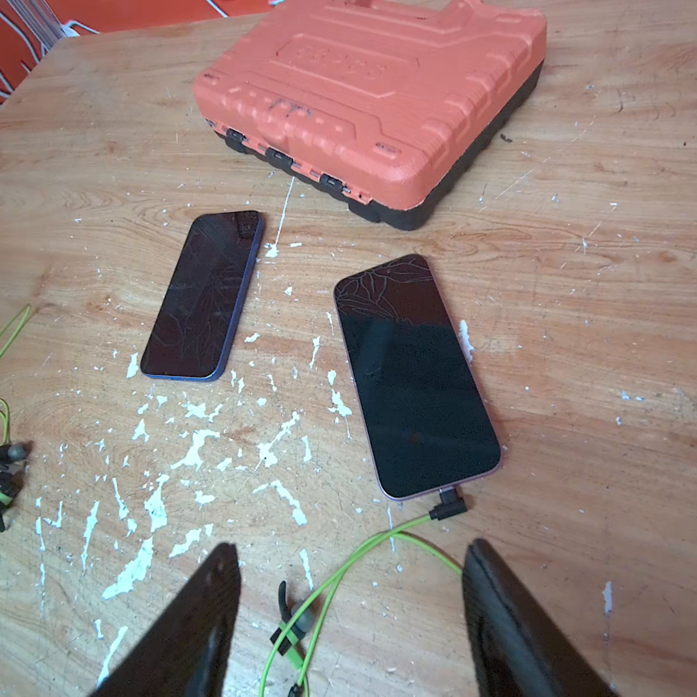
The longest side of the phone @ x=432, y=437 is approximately 147 millimeters.
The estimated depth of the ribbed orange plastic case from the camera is 298 millimeters.
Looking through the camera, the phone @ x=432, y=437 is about 226 millimeters away.
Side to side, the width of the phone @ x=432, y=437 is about 70 millimeters.
